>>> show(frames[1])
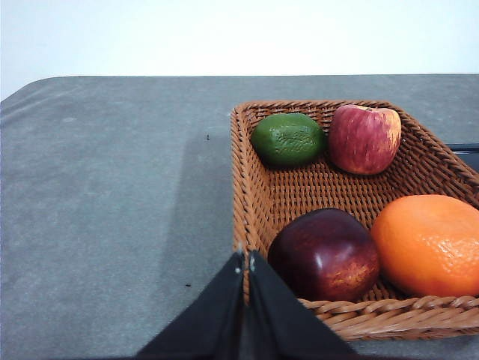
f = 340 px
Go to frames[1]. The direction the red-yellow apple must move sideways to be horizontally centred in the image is left.
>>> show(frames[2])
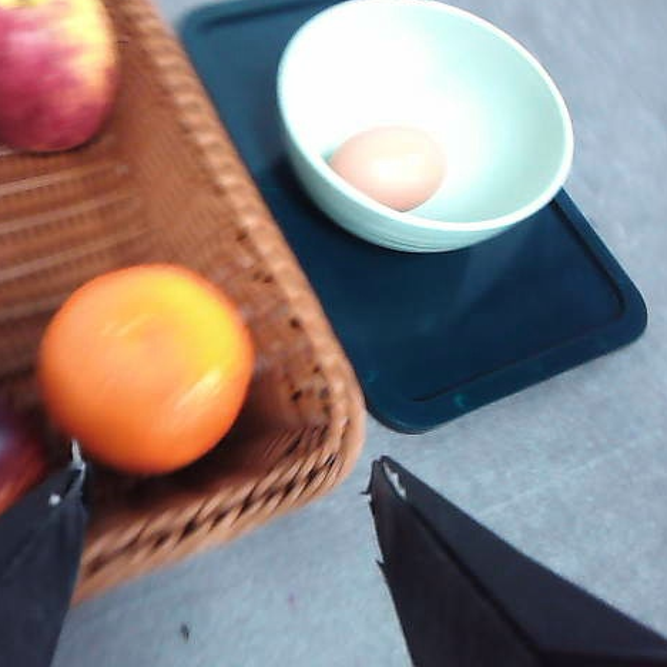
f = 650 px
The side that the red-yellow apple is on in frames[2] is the left.
